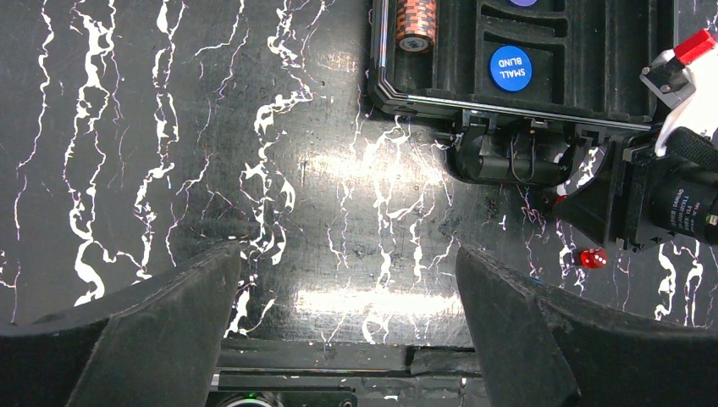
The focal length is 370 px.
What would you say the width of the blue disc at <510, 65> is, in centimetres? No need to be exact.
Around 5 centimetres, I'd say.
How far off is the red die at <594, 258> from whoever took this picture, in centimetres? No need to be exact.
39 centimetres from the camera.
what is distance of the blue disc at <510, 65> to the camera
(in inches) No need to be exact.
Depth: 15 inches.
